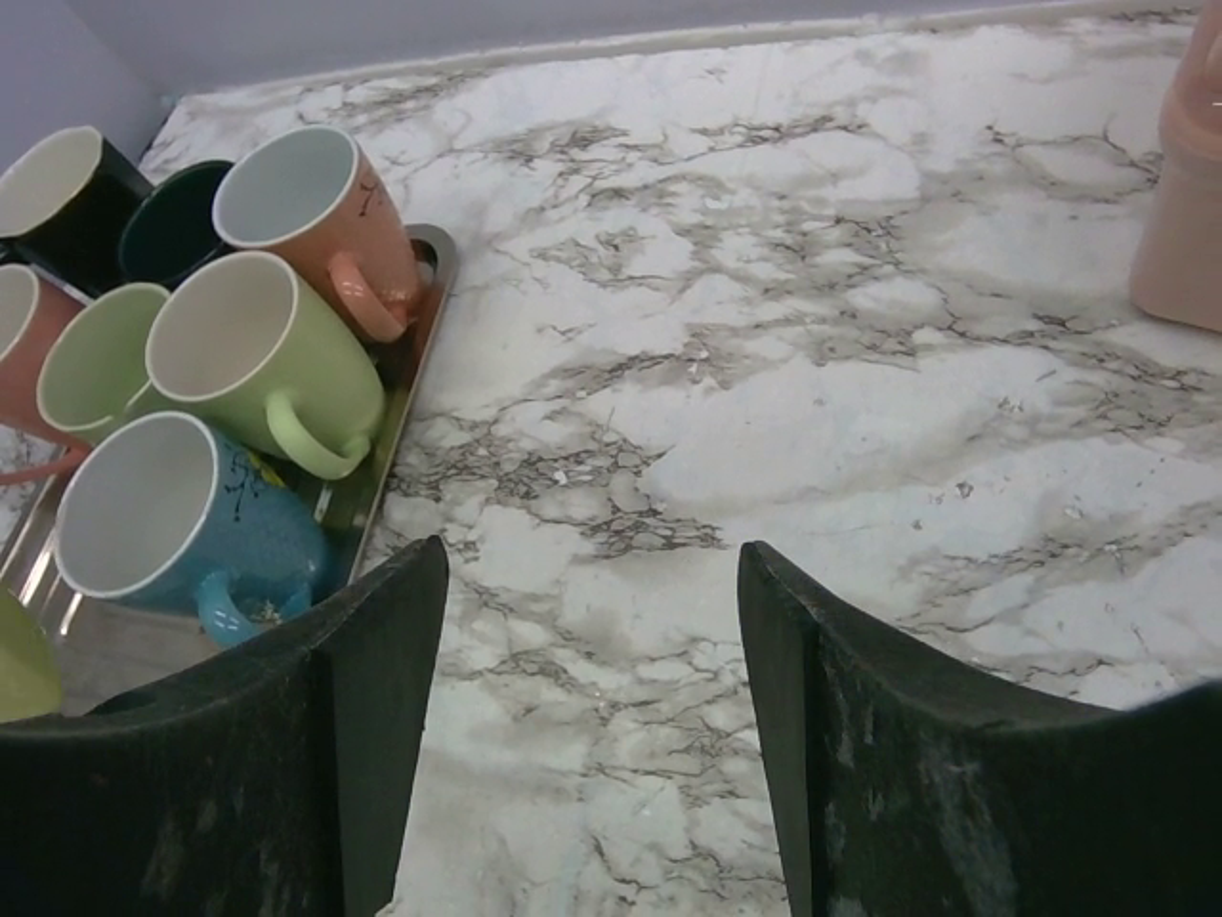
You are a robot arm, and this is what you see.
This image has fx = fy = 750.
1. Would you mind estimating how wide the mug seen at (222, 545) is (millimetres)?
The mug seen at (222, 545): about 74 millimetres.
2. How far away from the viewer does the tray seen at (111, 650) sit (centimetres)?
The tray seen at (111, 650) sits about 41.2 centimetres away.
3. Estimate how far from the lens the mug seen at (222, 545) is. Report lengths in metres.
The depth is 0.303 metres.
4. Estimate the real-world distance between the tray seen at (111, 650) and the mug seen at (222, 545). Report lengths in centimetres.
approx 17.8 centimetres
